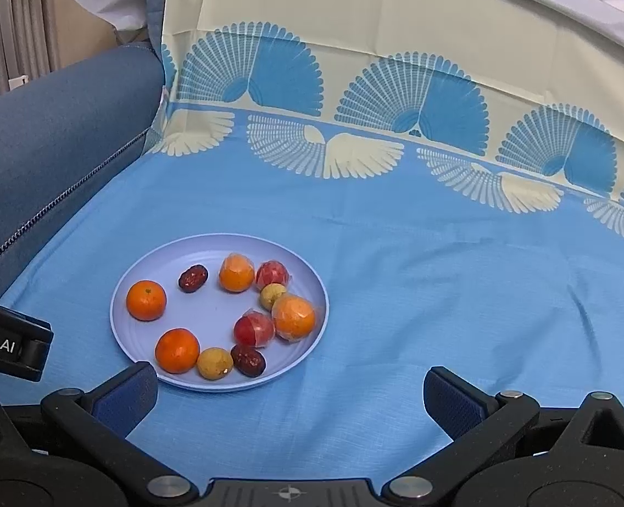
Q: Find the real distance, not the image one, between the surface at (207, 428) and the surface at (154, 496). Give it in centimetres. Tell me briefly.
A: Roughly 25.1 cm in a straight line.
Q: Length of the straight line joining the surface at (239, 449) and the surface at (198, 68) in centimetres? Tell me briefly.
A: That's roughly 63.2 cm.
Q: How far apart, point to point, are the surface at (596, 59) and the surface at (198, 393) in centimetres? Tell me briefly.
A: roughly 82.2 cm
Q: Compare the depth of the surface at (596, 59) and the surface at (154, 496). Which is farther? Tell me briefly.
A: The surface at (596, 59) is further away.
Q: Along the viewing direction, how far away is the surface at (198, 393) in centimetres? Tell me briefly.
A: Its depth is about 30.3 cm.
